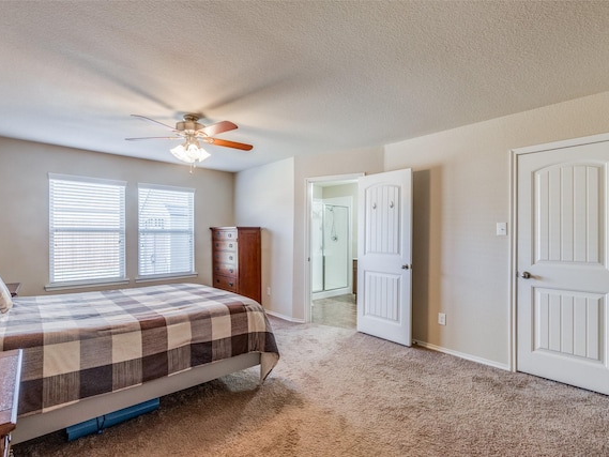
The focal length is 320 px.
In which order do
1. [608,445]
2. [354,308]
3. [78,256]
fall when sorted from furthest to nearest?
[354,308] > [78,256] > [608,445]

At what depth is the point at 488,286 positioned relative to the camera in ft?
9.92

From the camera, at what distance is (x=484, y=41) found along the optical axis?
1789 mm

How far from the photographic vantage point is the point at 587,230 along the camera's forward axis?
8.21 feet

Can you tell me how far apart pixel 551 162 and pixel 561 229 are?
1.86ft

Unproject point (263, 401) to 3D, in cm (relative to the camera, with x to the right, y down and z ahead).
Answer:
(-30, 128, 233)

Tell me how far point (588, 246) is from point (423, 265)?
1.38 metres

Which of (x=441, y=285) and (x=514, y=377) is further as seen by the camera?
(x=441, y=285)

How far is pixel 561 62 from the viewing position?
2.01m

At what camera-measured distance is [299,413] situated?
2.18m

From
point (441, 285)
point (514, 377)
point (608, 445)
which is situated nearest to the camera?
point (608, 445)

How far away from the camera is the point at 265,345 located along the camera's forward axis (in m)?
2.53

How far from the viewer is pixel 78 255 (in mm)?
4000

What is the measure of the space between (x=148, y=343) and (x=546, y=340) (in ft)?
10.3

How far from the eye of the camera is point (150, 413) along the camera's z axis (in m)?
2.17

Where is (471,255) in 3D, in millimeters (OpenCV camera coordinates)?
(1643, 263, 3136)

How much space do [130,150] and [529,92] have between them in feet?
14.0

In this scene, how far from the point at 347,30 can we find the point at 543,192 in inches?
86.8

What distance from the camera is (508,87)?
7.65ft

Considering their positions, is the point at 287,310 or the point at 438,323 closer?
the point at 438,323

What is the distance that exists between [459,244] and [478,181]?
2.11ft

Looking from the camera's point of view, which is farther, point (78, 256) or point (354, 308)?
point (354, 308)

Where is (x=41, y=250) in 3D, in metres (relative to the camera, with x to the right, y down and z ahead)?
(-3.14, 0.27, 3.73)
